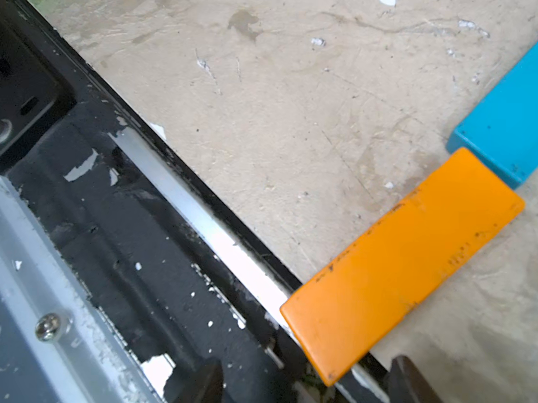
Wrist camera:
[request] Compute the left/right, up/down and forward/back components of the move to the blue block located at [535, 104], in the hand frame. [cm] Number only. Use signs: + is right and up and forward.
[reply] (8.4, 6.1, 5.8)
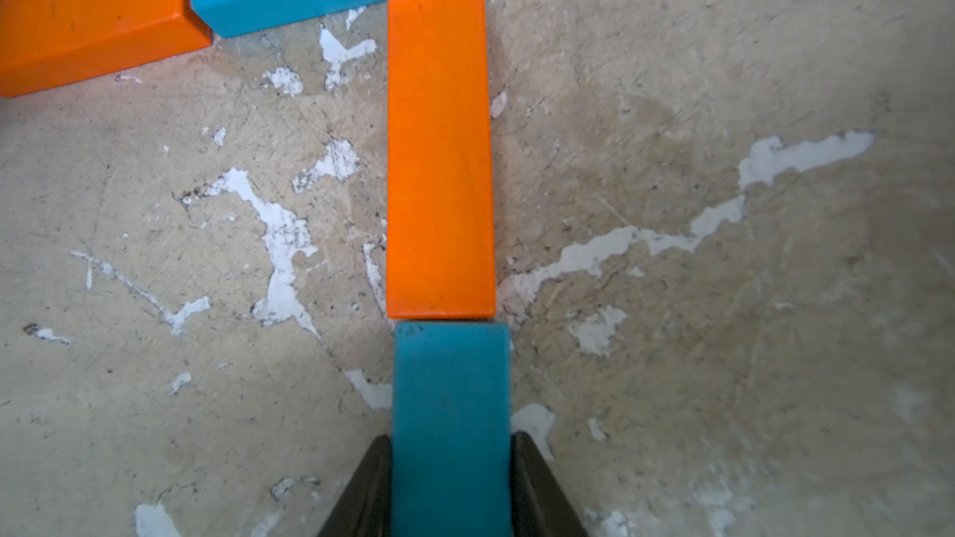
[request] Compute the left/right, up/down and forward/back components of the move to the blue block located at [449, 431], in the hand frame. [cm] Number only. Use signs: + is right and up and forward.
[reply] (0.0, 1.3, -0.3)
